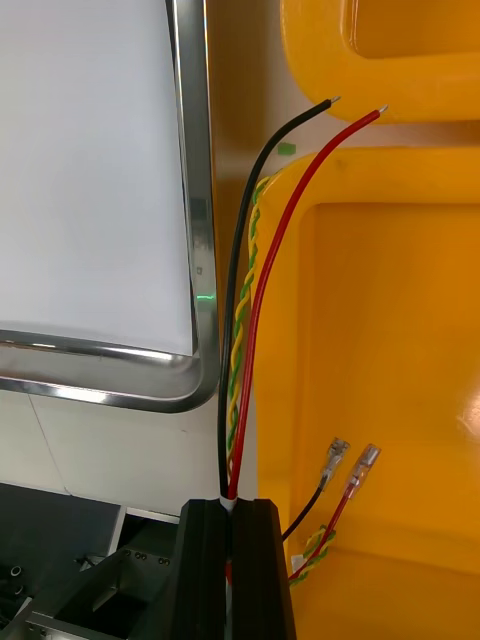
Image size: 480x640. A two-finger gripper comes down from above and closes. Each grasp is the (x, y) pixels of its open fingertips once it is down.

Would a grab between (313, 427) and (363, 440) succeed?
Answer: No

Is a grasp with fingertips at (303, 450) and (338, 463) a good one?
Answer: No

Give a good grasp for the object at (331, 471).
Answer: [[306, 479], [358, 460]]

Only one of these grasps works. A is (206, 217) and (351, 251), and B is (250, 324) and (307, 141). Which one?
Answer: A

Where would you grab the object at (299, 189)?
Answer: [[239, 217], [319, 250]]

